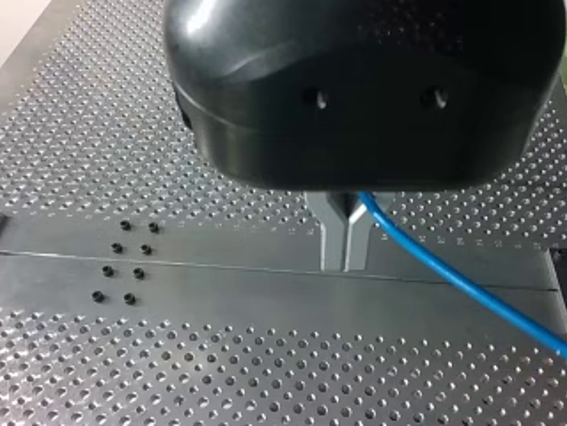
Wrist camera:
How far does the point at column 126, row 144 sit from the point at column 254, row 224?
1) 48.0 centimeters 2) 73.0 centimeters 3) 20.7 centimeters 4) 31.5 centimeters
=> 3
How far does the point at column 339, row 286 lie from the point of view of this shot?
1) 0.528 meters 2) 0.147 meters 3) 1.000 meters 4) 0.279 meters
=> 1
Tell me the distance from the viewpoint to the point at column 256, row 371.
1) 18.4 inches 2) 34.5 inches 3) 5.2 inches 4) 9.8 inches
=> 1
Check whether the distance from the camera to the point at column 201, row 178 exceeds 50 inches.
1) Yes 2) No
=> 2
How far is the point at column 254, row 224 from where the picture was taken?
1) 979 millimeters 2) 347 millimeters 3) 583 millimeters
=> 3
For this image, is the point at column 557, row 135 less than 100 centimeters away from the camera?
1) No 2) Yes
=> 2
